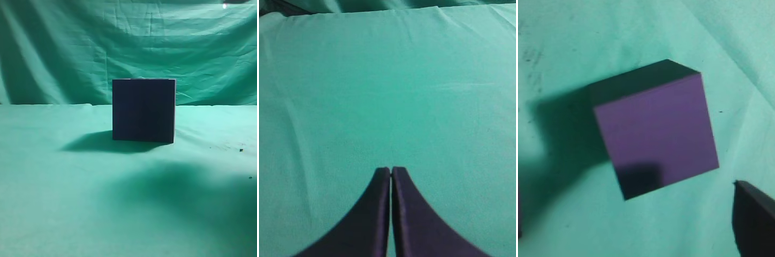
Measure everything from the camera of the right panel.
Seen from the camera, the cube block located at (x=657, y=132) lies at a depth of 15.7 cm.
Side to side, the width of the cube block located at (x=657, y=132) is about 5.8 cm.
